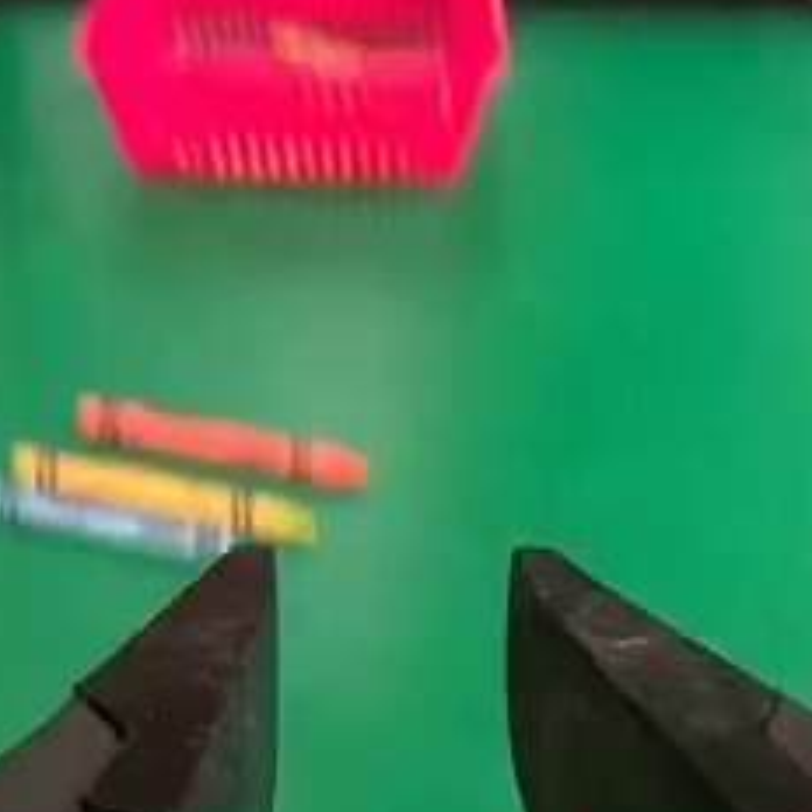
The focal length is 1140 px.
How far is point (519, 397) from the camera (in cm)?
36.5
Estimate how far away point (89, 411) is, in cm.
35.7
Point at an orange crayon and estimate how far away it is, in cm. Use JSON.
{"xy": [222, 442], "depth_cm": 34.7}
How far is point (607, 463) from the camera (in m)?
0.345
